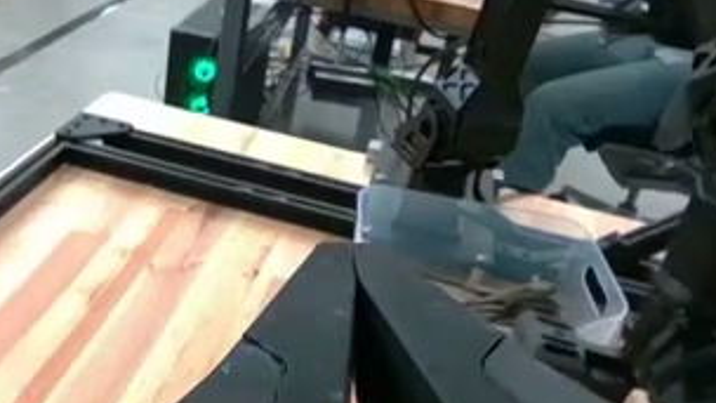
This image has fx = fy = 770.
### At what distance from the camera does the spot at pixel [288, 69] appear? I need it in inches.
106.1 inches

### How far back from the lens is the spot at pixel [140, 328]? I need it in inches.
22.3 inches

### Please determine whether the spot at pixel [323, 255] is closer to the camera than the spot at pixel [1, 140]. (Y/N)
Y

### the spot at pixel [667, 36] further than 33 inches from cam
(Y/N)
Y

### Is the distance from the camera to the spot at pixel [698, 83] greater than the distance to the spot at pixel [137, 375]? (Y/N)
N

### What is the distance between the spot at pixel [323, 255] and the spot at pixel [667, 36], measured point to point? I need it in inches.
69.5 inches

